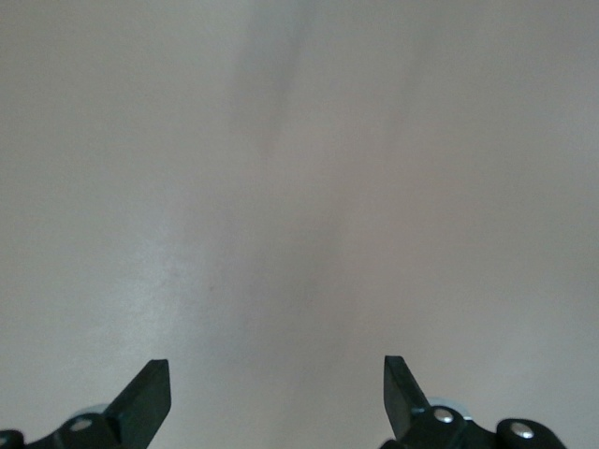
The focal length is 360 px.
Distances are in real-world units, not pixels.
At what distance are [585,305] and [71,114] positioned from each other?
523 millimetres

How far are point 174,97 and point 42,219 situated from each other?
5.70 inches

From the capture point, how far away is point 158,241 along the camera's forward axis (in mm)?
306

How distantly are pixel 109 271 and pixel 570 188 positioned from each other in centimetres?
42.7

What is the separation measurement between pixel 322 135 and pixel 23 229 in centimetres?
25.1

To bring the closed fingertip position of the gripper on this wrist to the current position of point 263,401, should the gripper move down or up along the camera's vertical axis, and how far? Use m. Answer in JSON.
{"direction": "down", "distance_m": 0.119}

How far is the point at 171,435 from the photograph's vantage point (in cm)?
37.5

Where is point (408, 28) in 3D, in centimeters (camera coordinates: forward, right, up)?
(27.6, 8.1, 15.4)

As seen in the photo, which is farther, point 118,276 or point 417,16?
point 118,276

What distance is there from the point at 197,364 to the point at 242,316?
0.069 meters

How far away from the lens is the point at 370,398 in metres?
0.394

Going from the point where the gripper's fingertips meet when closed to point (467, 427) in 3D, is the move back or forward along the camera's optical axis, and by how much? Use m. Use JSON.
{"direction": "back", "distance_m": 0.064}

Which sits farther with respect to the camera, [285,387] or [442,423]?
[285,387]

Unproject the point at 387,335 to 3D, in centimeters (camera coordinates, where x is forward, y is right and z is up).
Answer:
(37.0, 8.7, -10.9)

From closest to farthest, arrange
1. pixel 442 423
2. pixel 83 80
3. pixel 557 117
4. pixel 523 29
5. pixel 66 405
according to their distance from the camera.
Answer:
pixel 442 423
pixel 83 80
pixel 523 29
pixel 557 117
pixel 66 405

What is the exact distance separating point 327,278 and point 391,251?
2.57 inches

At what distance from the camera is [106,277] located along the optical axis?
31.0cm

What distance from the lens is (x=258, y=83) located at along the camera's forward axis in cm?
27.6

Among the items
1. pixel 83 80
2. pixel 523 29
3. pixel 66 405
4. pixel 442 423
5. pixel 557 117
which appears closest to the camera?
pixel 442 423

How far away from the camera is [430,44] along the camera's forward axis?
11.11 inches

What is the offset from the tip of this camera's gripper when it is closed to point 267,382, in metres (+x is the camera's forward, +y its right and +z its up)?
(0.205, -0.026, -0.095)

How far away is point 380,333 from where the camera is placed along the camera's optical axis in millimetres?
368

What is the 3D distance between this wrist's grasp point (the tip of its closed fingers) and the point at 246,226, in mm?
165

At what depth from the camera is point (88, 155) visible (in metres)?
0.276

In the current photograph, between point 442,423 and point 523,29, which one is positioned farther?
point 523,29

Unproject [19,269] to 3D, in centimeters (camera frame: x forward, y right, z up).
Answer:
(29.8, -23.5, -3.4)

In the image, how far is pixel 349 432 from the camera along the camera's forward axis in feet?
1.337
